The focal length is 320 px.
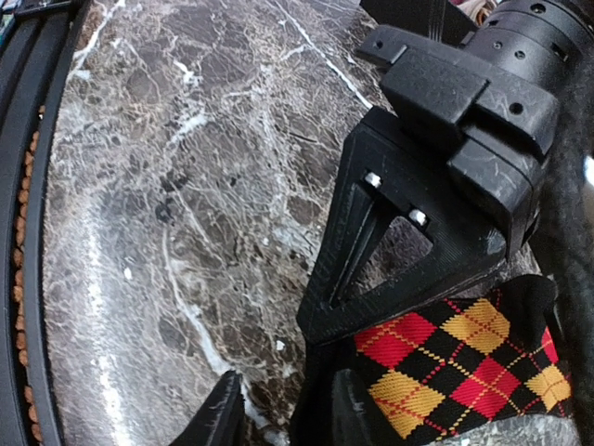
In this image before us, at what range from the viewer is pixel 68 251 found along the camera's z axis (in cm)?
11.8

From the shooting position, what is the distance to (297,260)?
0.146 metres

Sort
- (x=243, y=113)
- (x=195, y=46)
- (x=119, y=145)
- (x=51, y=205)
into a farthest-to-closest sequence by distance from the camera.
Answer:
1. (x=195, y=46)
2. (x=243, y=113)
3. (x=119, y=145)
4. (x=51, y=205)

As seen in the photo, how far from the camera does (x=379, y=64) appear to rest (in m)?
0.081

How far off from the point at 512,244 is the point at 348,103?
0.161 meters

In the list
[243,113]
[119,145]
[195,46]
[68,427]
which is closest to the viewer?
[68,427]

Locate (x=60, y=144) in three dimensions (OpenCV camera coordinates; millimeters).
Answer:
(-124, -43, 140)

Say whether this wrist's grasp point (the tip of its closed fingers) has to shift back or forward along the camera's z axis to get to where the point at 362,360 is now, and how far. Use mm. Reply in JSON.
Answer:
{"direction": "forward", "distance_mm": 31}

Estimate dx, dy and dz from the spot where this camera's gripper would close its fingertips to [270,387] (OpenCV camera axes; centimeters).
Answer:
(-0.8, 1.4, 2.3)

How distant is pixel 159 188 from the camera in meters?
0.144

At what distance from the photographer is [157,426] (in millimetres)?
98

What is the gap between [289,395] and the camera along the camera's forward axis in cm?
11.7

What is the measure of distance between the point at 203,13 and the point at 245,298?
0.783 ft

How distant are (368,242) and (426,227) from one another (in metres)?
0.040

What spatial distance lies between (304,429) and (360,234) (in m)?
0.080

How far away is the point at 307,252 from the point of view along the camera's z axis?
14.9 cm

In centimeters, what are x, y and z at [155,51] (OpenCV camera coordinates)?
(-9.4, -12.1, 18.9)

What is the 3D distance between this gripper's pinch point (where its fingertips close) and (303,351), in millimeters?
34

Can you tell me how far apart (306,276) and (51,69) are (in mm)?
219

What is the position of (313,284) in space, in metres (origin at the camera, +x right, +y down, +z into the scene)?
(0.009, 0.023, 0.119)

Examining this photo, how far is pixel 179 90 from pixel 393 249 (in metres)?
0.156

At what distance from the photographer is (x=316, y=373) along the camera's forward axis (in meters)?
0.117

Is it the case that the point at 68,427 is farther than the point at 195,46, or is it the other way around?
the point at 195,46

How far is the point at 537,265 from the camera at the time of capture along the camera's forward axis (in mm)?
192

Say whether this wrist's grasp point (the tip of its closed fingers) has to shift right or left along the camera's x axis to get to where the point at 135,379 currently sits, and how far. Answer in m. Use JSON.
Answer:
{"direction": "left", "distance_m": 0.060}

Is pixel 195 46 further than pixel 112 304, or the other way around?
pixel 195 46

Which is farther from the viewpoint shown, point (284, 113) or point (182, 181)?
point (284, 113)
